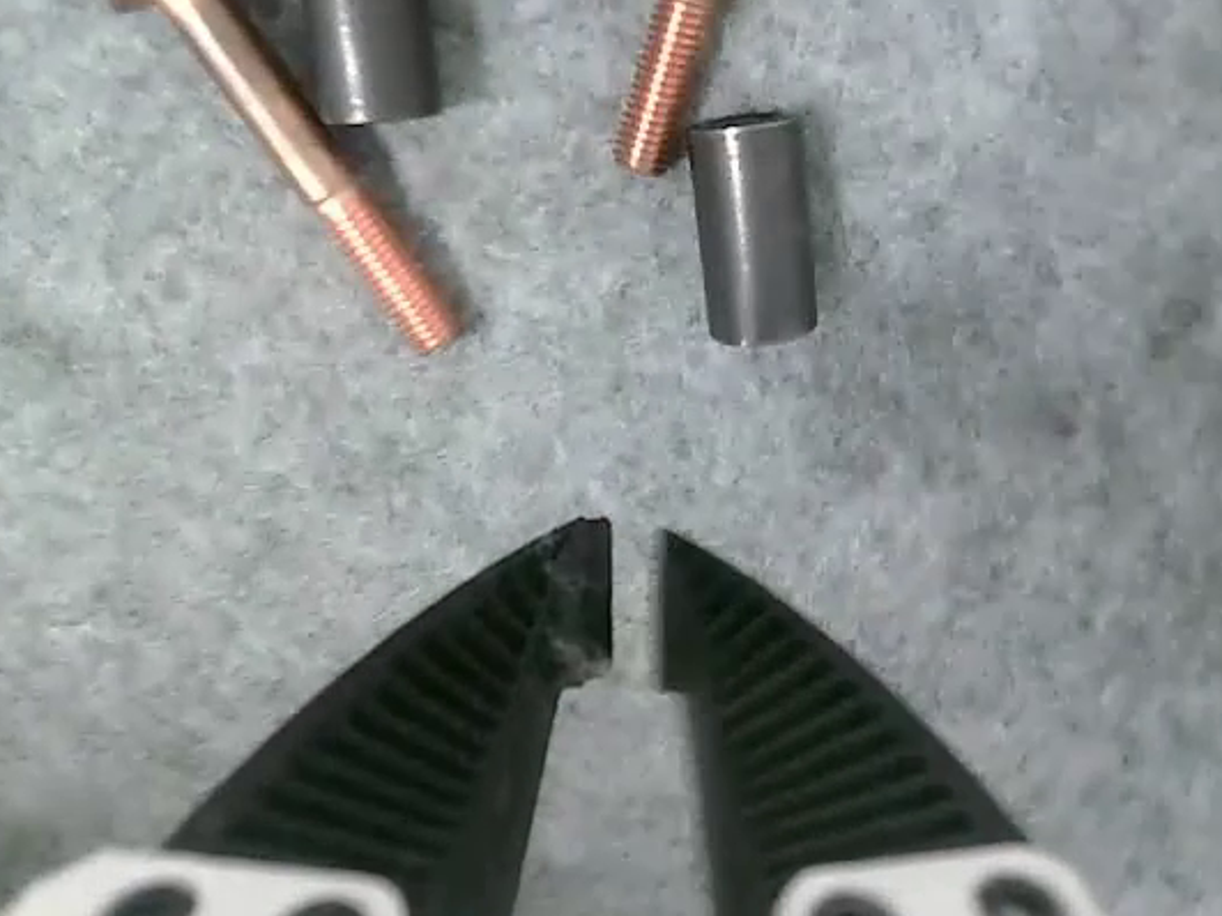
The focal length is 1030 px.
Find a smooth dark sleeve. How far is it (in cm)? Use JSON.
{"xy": [753, 229], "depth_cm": 15.9}
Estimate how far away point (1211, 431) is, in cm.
19.0
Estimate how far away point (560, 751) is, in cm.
20.4
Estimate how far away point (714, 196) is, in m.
0.159
